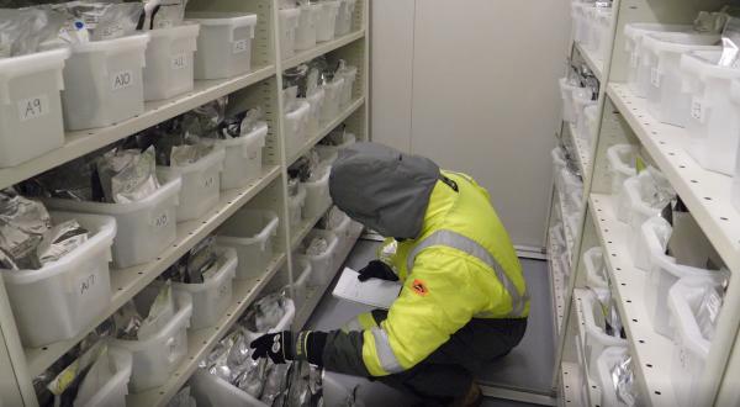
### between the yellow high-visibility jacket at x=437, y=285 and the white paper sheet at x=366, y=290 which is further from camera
The white paper sheet, by depth.

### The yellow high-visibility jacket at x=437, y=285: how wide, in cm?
57.3 centimetres

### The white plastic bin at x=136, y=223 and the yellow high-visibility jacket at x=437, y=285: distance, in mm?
approx 794 millimetres

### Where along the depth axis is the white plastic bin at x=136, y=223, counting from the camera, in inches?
Somewhere near 73.8 inches.

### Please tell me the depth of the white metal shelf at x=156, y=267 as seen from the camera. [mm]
Around 1924 millimetres.

